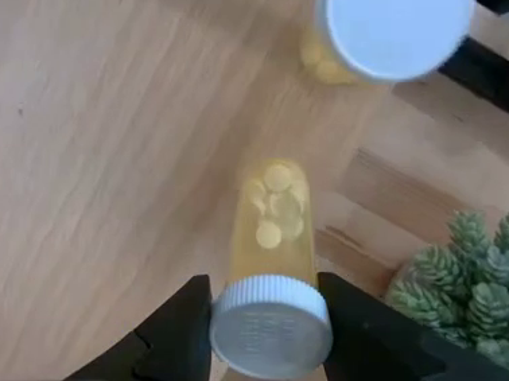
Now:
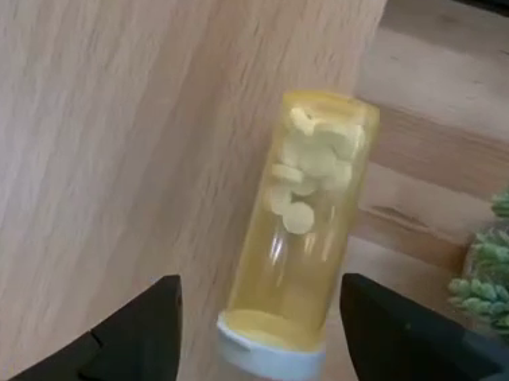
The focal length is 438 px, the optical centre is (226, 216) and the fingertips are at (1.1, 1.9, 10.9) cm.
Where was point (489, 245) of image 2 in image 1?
[405, 294]
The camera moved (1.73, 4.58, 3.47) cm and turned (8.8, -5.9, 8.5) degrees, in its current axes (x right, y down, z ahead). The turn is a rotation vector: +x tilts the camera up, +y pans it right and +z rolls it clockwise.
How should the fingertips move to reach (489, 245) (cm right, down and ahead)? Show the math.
Same point in image 1: (405, 294)
Lens distortion: small
Corrected for the turn = (405, 294) rotated by (-8.8, 5.9, -8.5) degrees = (484, 338)
Parallax in y = 338 − 245 = 93 px
Pixels from centre = 338 − 216 = 122 px
Depth = (focal length × move down − pixels from centre × move ahead) ÷ parallax = (438 × 4.58 − 122 × 3.47) ÷ 93 = (2006.04 − 423.34) ÷ 93 = 1582.7 ÷ 93 = 17.0 cm
Right of the camera = (x − centre x) × depth ÷ focal length = (489 − 226) × 17.0 ÷ 438 = 10.2 cm
Down from the camera = (y − centre y) × depth ÷ focal length = (245 − 216) × 17.0 ÷ 438 = 1.1 cm
Offset = (right, down, depth) − fingertips = (10.2, 1.1, 17.0) − (1.1, 1.9, 10.9) = (9.1, -0.8, 6.1) cm
Between the fingers? no
